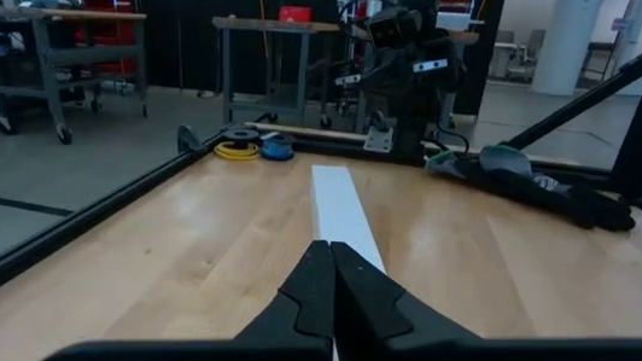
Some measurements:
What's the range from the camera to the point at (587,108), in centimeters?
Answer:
I'd say 65.0 centimeters.
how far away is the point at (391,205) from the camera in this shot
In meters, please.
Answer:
0.563 meters or so.
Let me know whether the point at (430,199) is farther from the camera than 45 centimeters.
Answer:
yes
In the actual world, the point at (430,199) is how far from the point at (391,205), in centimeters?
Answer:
It's about 6.9 centimeters.
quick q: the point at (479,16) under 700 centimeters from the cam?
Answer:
yes
